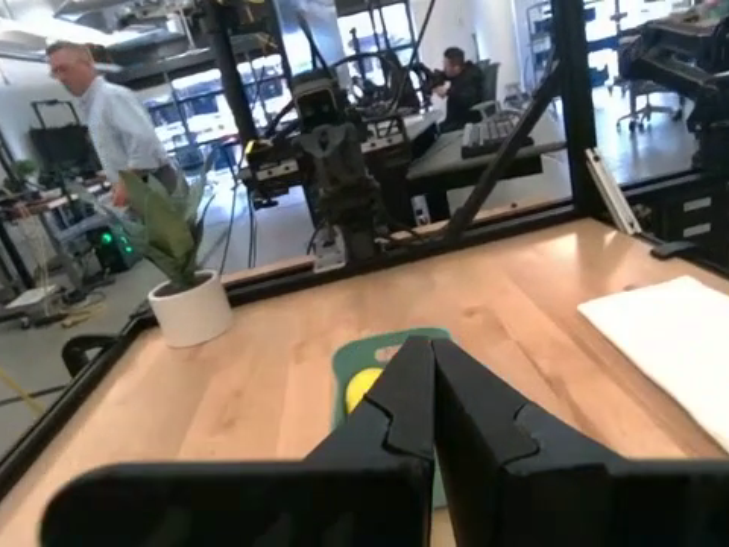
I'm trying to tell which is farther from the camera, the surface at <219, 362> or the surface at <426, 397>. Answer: surface at <219, 362>
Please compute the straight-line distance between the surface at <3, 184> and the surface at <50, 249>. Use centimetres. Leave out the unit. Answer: 67.9
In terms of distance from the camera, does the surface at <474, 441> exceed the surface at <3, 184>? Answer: No
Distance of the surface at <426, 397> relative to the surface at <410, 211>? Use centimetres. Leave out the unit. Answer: 104.9
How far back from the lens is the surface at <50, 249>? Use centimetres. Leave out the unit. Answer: 444.0
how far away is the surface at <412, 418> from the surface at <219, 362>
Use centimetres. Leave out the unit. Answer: 56.4
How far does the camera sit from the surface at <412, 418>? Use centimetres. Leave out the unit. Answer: 6.9
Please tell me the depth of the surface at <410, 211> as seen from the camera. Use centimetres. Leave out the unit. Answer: 110.8
